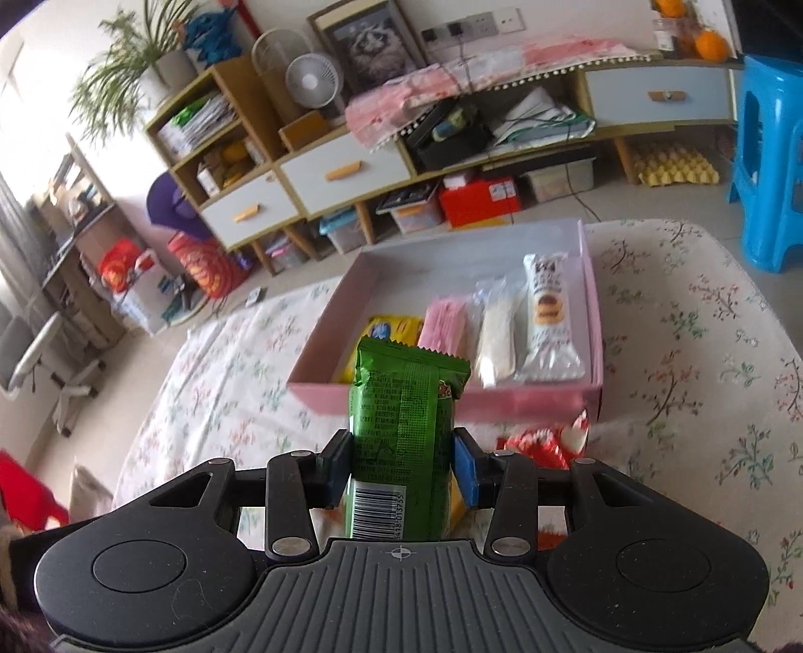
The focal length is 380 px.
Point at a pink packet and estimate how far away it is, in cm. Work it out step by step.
Location: (444, 320)
Edge pixels: (424, 319), (465, 329)
Size in pixels = sqrt((465 - 424)^2 + (329 - 319)^2) = 42 px
Physical size: about 3.7 cm
Distance = focal length * physical size / size in pixels = 380 * 3.7 / 42 = 33.5 cm
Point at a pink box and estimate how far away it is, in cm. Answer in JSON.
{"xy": [391, 277], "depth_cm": 43.4}
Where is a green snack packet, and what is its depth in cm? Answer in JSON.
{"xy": [402, 395], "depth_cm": 12.2}
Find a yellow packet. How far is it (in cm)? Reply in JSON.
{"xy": [402, 329], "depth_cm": 33.4}
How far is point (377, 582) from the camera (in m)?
0.05
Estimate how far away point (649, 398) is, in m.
0.22
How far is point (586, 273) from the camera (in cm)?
29.7
